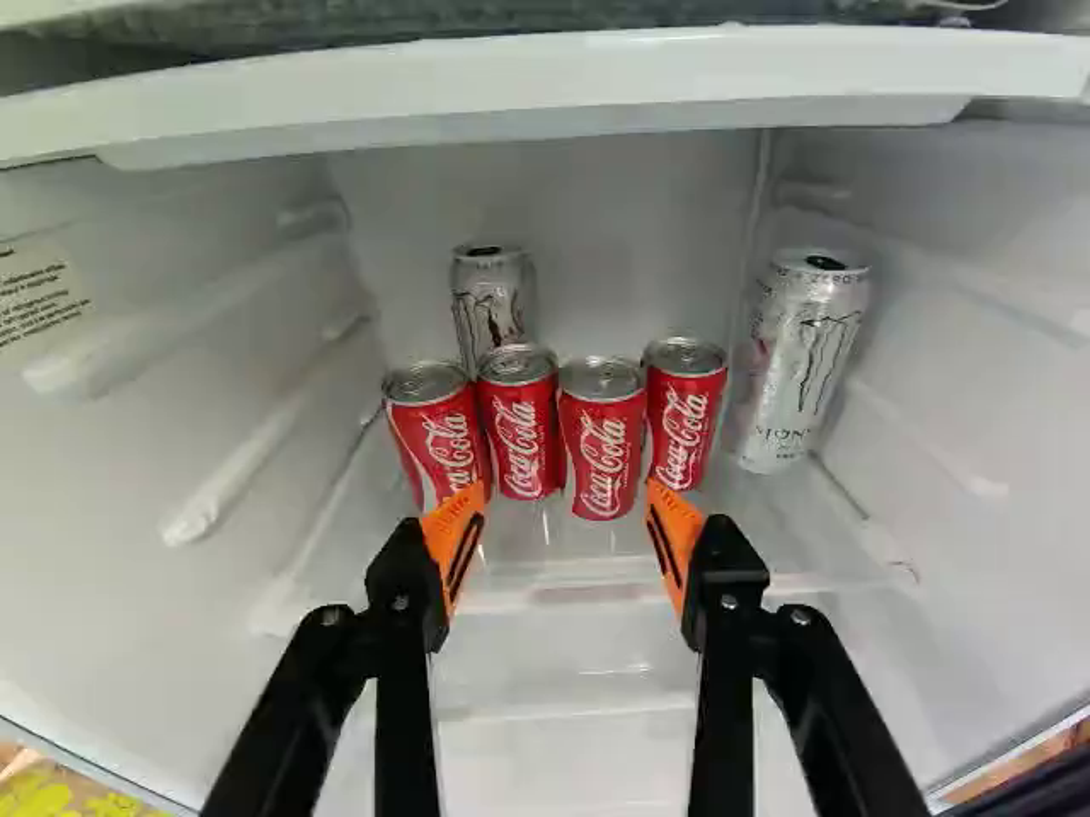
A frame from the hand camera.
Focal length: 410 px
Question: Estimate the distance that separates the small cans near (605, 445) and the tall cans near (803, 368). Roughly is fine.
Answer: 5 in or so.

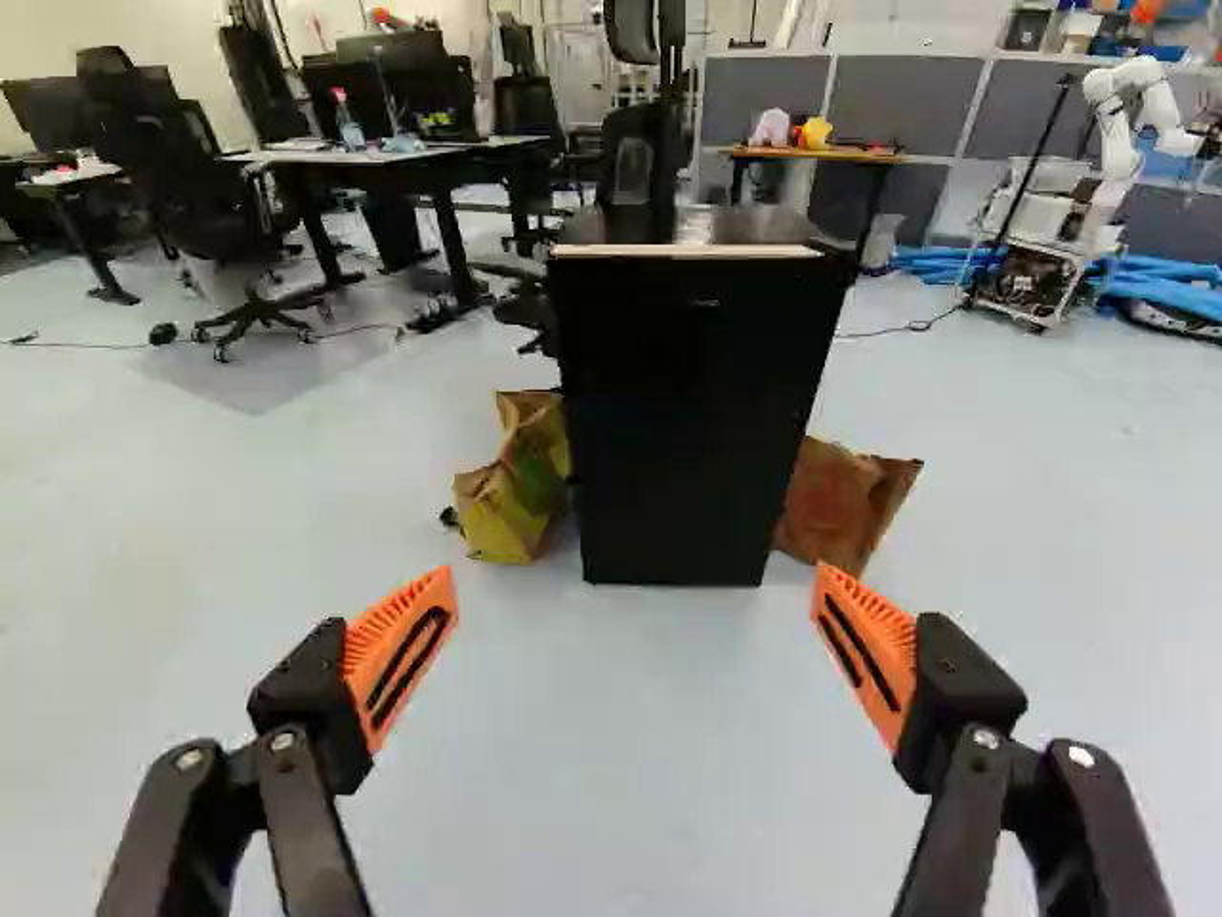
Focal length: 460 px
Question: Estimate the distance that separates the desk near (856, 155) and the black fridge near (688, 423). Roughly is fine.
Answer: 104 in or so.

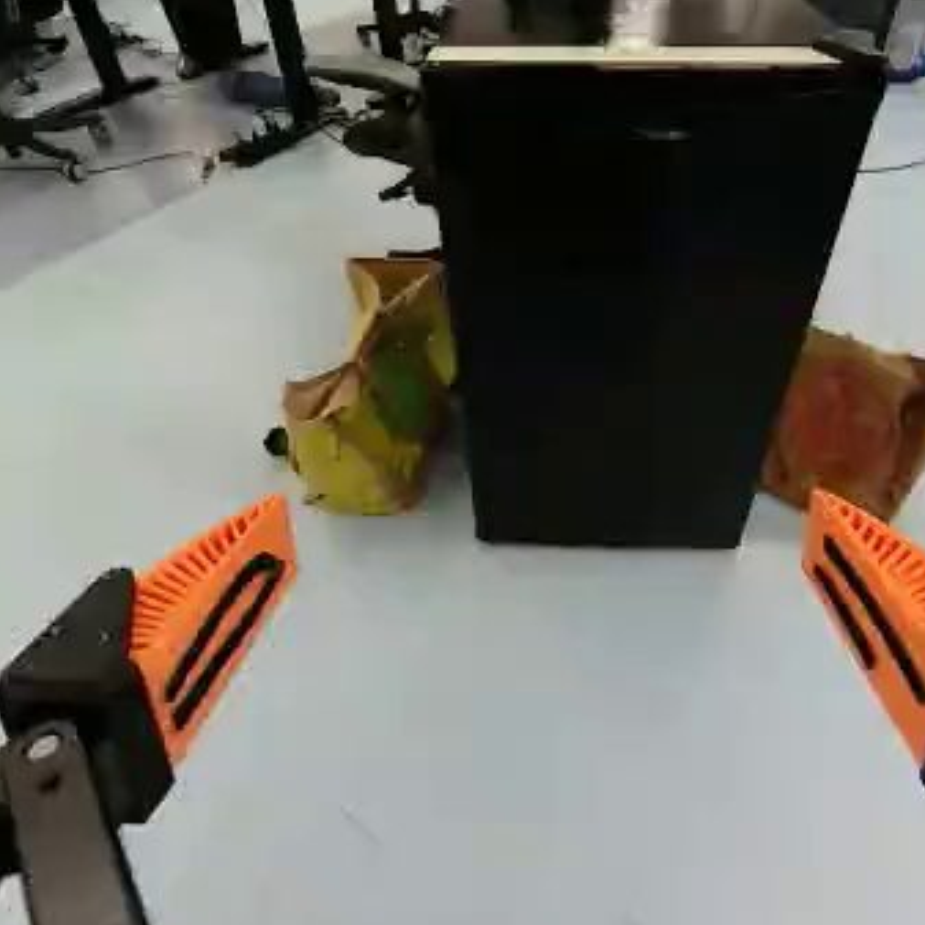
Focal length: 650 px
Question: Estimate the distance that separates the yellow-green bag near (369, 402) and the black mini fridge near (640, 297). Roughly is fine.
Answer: 22 in or so.

